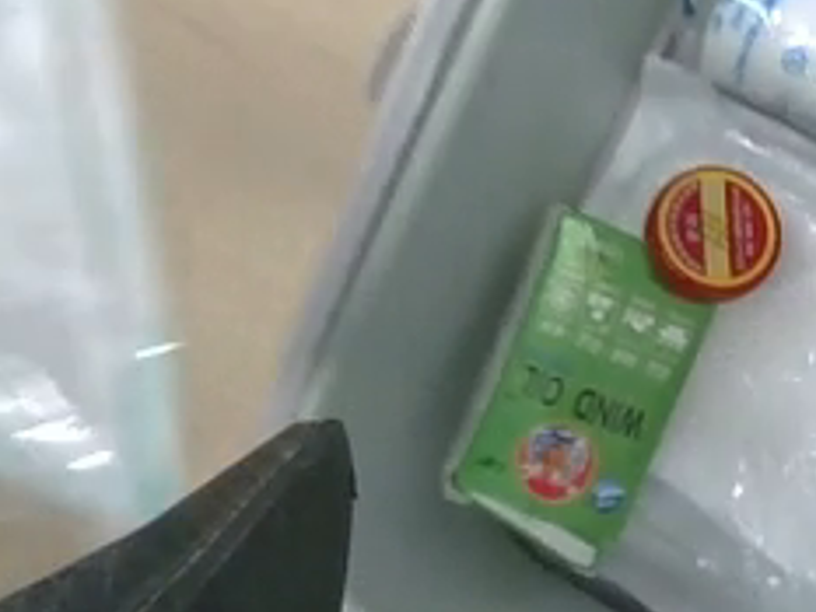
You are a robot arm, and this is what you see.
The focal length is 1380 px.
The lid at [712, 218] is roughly 25 millimeters across.
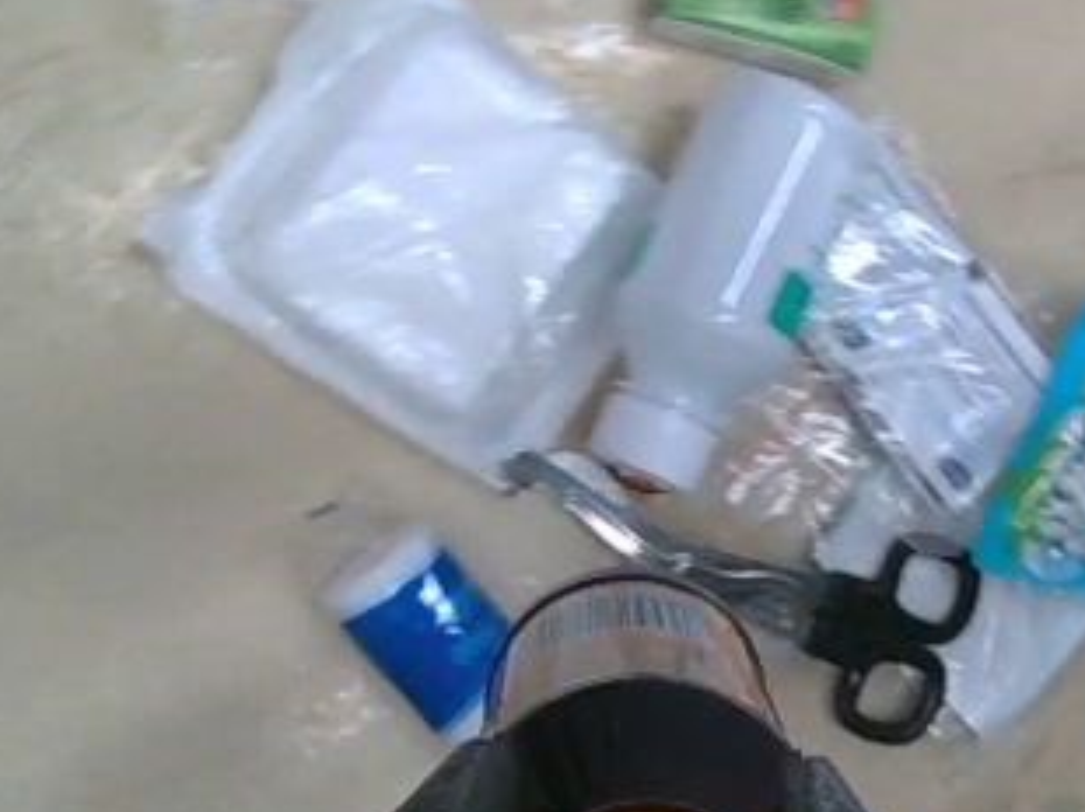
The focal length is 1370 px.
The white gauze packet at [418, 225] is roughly 103 millimeters across.
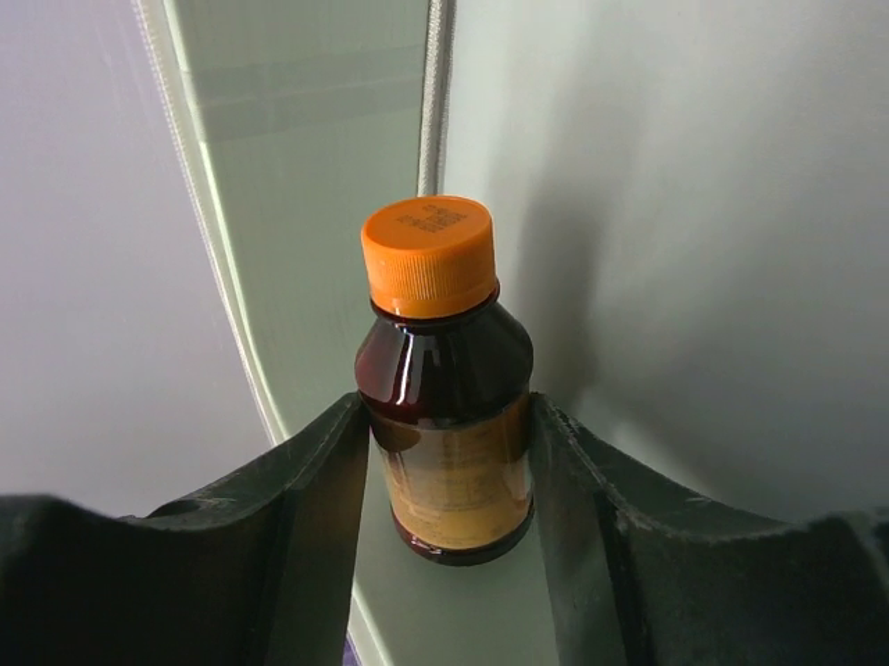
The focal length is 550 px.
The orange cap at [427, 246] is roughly 27 millimeters across.
